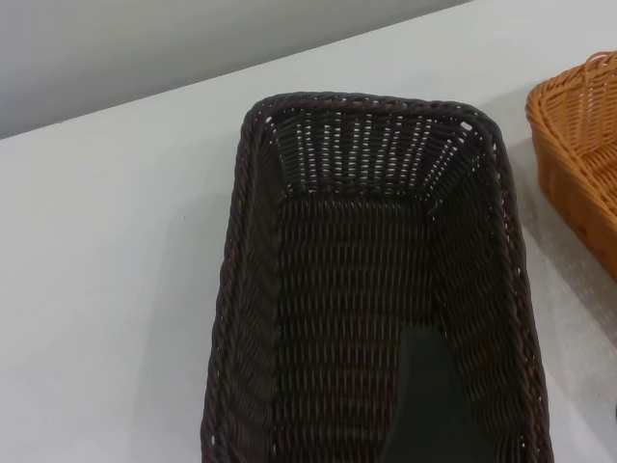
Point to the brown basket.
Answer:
(578, 145)

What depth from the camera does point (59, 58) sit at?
24.18 inches

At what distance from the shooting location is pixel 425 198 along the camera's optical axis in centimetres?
54.6

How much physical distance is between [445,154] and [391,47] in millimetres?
213

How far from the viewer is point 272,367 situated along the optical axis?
459 millimetres

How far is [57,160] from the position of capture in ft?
1.875

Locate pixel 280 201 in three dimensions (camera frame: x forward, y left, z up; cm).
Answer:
(53.8, 3.2, 3.5)

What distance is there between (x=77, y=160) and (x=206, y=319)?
0.211 m

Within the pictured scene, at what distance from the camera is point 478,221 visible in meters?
0.463

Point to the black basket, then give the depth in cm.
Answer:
[365, 242], 52.4 cm

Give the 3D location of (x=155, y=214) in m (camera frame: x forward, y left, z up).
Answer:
(0.549, 0.148, 0.023)

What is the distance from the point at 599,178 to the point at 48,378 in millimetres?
526

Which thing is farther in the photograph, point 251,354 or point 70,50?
point 70,50

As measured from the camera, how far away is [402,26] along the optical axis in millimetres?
682

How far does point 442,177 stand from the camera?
52.2 centimetres

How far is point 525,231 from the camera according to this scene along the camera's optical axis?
1.805 feet

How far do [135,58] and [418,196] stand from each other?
34.7 centimetres
